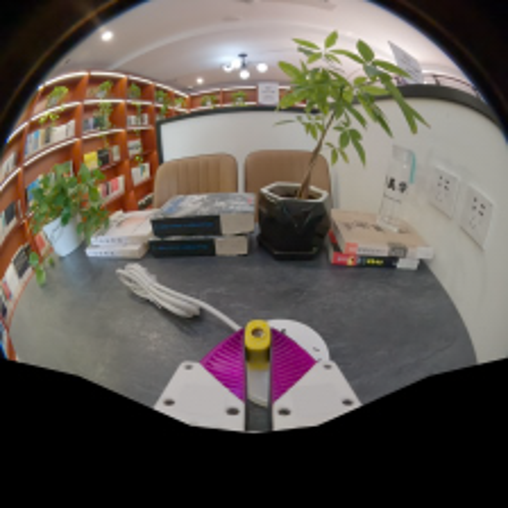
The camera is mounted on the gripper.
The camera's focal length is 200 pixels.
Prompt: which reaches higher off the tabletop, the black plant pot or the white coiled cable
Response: The black plant pot

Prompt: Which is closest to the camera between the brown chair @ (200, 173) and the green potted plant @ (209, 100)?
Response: The brown chair

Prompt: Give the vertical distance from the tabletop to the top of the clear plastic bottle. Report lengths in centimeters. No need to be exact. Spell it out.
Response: Twenty-two centimetres

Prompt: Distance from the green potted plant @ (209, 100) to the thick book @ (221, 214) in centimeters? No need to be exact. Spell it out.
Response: Four hundred seventy-three centimetres

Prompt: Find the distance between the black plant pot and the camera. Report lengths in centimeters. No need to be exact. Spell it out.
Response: Thirty-two centimetres

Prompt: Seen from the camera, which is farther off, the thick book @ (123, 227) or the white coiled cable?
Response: The thick book

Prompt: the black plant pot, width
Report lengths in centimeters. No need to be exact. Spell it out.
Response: Twelve centimetres

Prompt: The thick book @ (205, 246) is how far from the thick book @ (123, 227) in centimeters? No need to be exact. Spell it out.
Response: Twenty-four centimetres

